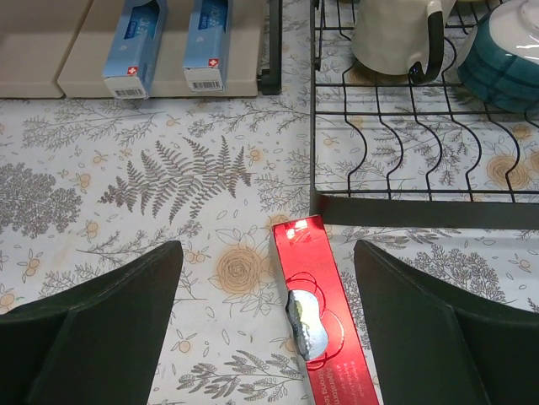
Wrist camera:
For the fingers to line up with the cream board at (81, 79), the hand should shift 21.4 cm to the left.
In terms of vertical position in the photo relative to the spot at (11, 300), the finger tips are further up.
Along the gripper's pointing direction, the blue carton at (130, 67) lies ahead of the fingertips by 23.2 cm.
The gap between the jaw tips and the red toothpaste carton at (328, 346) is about 11.4 cm.
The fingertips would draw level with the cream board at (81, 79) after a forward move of 26.6 cm.
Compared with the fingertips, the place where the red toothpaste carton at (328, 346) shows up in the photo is lower.
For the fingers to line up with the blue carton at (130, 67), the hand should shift 13.8 cm to the left.
